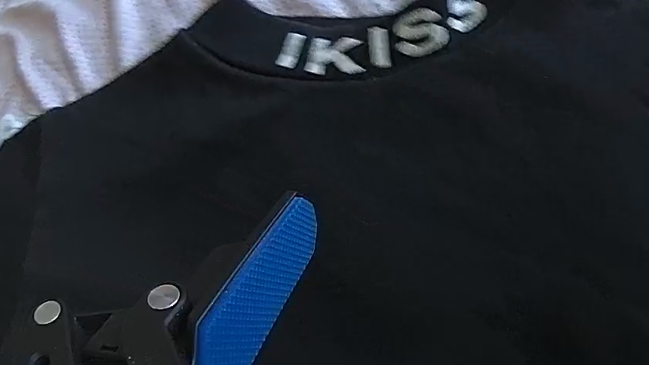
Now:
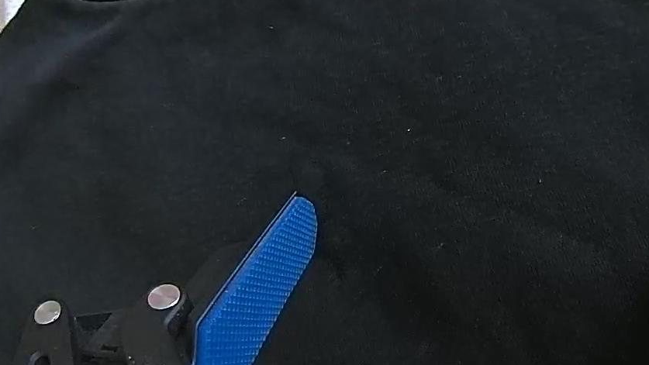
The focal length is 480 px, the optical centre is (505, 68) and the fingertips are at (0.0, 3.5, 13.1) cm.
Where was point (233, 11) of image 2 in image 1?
[401, 114]
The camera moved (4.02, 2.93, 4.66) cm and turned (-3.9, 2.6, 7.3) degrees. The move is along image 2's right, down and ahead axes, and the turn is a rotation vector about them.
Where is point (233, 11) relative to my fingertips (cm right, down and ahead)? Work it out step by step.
Match in image 1: (401, 114)
Lens distortion: too large to triangulate
Depth: about 13.6 cm
Right of the camera: about -8.8 cm
Down from the camera: about -1.8 cm
Offset = (right, down, depth) - fingertips = (-8.8, -1.8, 13.6) - (0.0, 3.5, 13.1) = (-8.8, -5.3, 0.5) cm
Between the fingers? no
